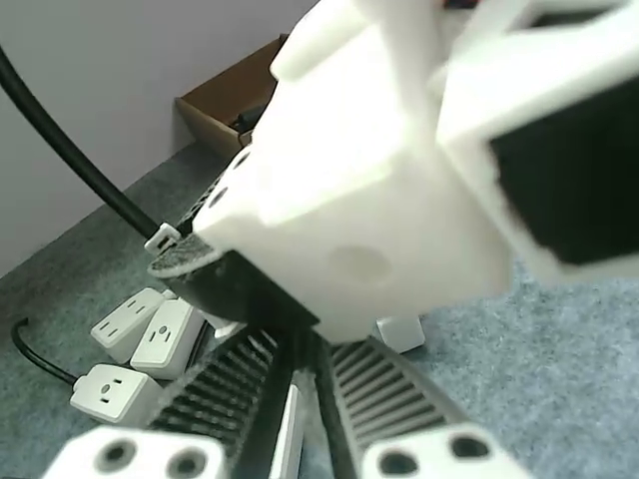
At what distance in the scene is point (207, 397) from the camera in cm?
9.0

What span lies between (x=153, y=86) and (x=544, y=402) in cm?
43.6

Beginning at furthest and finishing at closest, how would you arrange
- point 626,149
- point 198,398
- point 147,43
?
point 147,43 > point 198,398 > point 626,149

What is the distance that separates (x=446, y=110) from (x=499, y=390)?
19.3 cm

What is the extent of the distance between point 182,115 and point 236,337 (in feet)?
1.399

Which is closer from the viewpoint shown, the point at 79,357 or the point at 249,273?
the point at 249,273

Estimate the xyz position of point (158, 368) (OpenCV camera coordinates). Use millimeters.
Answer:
(-95, 76, 266)

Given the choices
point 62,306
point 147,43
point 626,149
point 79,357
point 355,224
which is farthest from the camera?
point 147,43

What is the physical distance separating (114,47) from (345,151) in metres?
0.441

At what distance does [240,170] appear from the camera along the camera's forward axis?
0.281 feet

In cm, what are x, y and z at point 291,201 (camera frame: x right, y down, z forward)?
(-0.4, -0.6, 7.0)

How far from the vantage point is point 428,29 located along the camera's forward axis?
0.072 m

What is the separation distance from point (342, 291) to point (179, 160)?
1.457 feet

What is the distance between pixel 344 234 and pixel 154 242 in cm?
8.5

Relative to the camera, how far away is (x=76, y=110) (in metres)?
0.421

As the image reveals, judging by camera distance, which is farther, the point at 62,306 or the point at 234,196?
the point at 62,306

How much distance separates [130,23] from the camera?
1.394ft

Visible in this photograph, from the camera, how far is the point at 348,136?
0.216 feet

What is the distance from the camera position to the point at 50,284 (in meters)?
0.396

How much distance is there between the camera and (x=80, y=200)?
0.450 m

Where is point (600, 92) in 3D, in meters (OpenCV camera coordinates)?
(0.027, -0.014, 0.043)

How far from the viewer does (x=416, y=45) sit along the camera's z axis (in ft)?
0.227

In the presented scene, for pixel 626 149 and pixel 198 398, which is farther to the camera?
pixel 198 398
